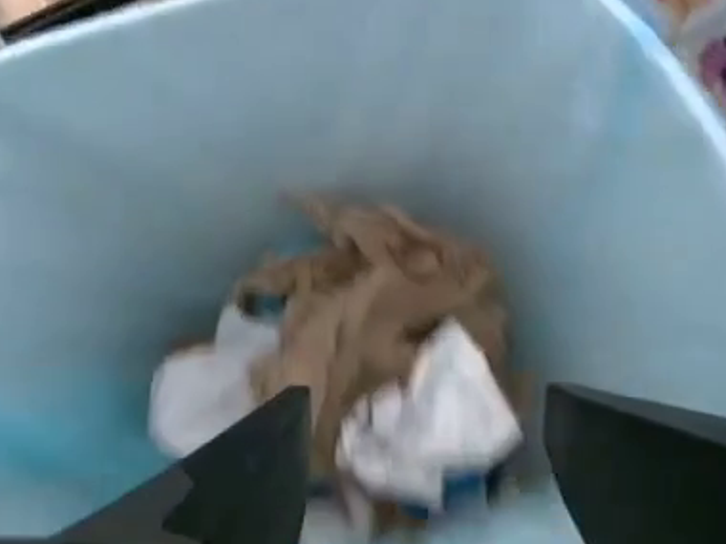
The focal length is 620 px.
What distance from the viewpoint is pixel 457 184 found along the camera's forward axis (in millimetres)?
264

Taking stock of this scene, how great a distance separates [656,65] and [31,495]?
8.77 inches

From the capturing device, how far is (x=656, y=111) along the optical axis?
178 mm

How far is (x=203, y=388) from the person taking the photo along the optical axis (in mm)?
259

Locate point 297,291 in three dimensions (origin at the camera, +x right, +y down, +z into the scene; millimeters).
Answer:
(-29, 9, 275)

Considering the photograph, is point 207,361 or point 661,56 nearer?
point 661,56

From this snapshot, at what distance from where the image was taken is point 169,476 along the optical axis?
7.3cm

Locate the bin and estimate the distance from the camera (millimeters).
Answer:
(673, 239), 180 millimeters

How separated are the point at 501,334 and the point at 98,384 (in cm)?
17.0

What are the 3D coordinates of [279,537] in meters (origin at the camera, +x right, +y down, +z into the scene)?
(-0.012, 0.037, 0.085)

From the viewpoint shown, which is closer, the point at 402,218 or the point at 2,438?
the point at 2,438

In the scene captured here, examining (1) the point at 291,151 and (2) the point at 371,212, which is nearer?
(1) the point at 291,151

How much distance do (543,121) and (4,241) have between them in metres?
0.18

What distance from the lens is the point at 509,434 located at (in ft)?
0.83

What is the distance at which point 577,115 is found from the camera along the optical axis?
0.20 meters

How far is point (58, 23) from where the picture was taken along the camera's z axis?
0.58 m

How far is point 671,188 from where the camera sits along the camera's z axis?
0.585 ft

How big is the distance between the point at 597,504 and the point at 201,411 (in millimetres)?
200
